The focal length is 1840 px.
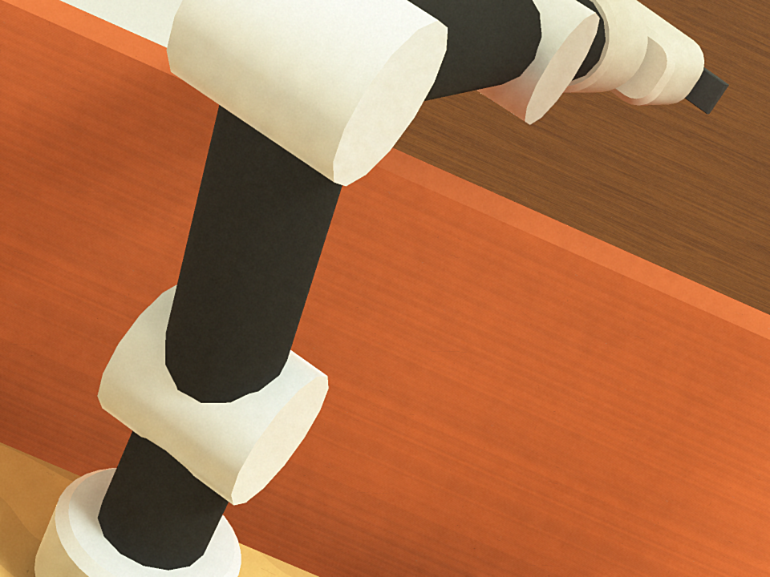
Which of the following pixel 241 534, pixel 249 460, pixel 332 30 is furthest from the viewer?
pixel 241 534

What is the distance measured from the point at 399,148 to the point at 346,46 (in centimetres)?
246.6

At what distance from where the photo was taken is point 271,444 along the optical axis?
2.135 ft

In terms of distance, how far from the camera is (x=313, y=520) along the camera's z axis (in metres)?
0.805

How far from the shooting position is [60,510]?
693 mm

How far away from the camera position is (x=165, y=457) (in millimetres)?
658

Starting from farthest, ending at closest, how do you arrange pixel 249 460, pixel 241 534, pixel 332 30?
1. pixel 241 534
2. pixel 249 460
3. pixel 332 30

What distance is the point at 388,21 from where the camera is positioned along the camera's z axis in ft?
1.701

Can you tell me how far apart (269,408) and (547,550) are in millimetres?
209

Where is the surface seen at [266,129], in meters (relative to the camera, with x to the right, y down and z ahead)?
(-0.035, -0.046, 0.536)

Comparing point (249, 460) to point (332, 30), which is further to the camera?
point (249, 460)

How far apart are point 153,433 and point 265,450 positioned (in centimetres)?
4.0

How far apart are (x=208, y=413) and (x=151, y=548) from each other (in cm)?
7.2

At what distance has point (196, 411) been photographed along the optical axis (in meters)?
0.638

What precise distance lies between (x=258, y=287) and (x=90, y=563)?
148 mm

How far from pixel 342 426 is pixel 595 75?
0.217m

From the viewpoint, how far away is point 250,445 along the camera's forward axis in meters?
0.632

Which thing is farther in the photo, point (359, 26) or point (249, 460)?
point (249, 460)

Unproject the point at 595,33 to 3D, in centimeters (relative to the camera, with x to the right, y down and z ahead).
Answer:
(9.3, -11.3, 81.5)

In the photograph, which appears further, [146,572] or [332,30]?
[146,572]

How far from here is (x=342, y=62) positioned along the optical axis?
1.683 ft

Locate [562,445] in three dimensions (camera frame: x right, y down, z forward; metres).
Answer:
(0.074, 0.066, 0.767)

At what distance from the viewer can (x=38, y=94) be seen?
71.9cm
